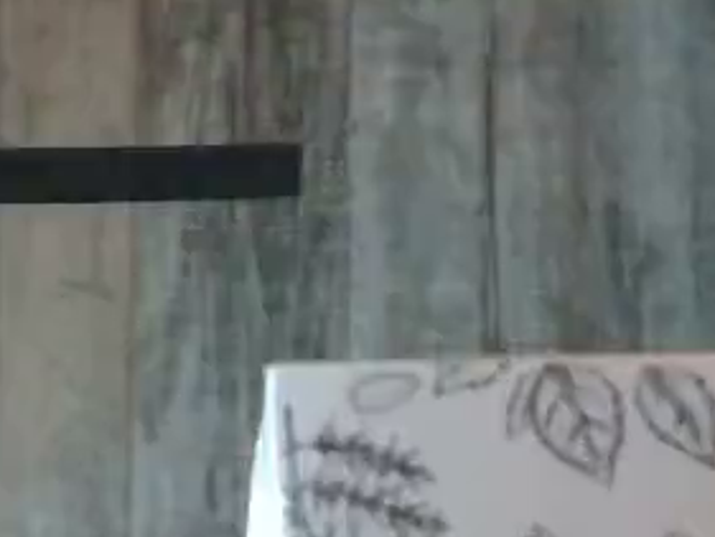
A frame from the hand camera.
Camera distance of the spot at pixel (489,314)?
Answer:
about 51.5 cm
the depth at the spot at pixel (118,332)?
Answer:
about 50.5 cm
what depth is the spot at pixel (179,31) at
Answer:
about 52.0 cm
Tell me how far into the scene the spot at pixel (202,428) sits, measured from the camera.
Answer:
about 50.2 cm
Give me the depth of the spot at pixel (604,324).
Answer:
about 51.8 cm
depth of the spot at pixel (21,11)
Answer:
about 51.8 cm
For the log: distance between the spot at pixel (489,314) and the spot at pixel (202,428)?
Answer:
about 10.3 cm
